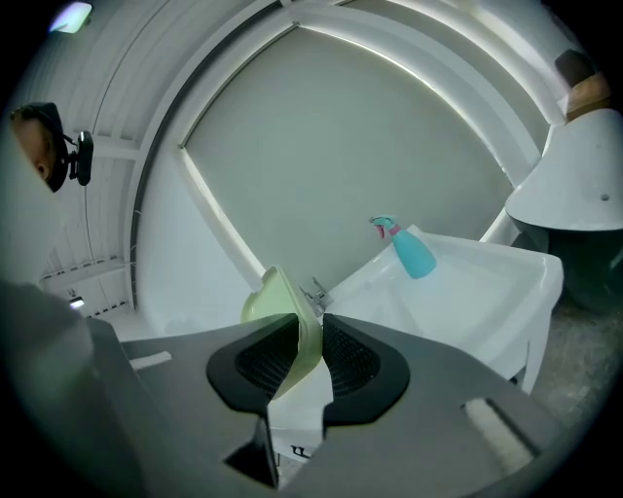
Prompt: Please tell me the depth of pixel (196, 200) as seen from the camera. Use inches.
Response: 31.2

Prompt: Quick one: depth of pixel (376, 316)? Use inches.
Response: 13.2

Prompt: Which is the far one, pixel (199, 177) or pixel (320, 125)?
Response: pixel (199, 177)

